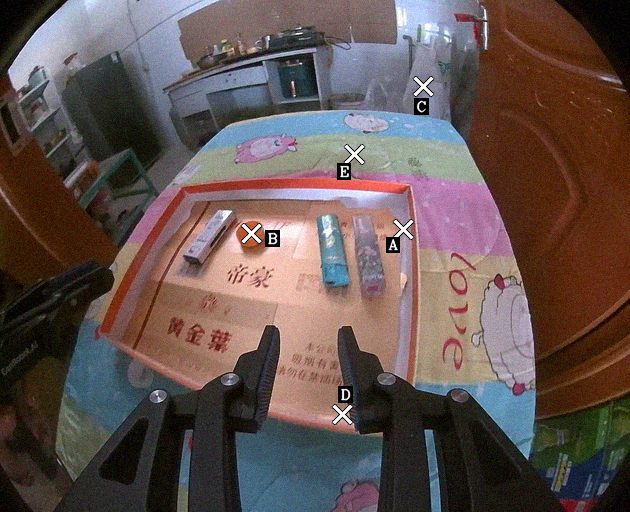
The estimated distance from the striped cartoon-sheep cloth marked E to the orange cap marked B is 20.6 cm.
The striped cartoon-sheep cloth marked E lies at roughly 33.3 cm from the camera.
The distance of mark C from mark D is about 138.9 cm.
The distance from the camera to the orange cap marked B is 24.7 cm.
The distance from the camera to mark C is 88.1 cm.
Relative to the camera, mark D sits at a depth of 15.2 cm.
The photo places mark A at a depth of 22.9 cm.
